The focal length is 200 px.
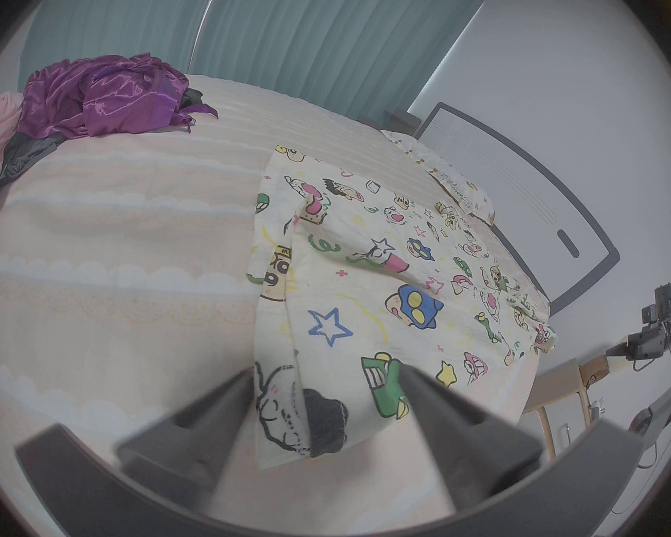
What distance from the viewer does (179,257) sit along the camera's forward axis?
0.105 m

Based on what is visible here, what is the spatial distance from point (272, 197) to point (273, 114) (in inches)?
16.91

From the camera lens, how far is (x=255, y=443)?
2.88 inches

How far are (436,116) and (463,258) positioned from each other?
147.2cm

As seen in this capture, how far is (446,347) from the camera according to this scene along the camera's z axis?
0.475 ft

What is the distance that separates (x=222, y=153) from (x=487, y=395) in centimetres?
40.4

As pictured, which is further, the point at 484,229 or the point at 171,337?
the point at 484,229

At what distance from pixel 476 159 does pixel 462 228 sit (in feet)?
3.102

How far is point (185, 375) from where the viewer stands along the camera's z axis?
0.233ft

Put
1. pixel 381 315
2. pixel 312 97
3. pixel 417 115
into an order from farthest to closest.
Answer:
pixel 417 115, pixel 312 97, pixel 381 315

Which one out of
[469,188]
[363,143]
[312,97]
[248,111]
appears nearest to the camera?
[248,111]

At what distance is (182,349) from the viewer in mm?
77

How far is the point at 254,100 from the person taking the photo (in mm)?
475

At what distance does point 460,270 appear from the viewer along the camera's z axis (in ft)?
0.943

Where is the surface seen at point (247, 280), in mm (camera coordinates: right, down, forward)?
(-56, 8, 119)

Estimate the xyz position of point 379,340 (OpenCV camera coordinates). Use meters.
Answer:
(0.030, 0.047, 0.124)

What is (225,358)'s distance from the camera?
0.282 feet

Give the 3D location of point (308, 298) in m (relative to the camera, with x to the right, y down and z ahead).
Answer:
(-0.017, 0.019, 0.123)

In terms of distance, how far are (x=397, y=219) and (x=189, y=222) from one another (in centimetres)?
25.8

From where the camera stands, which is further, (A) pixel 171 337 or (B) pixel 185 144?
(B) pixel 185 144

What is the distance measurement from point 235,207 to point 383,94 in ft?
6.026

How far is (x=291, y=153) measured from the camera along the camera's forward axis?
0.791 feet

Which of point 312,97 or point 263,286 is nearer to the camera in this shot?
point 263,286
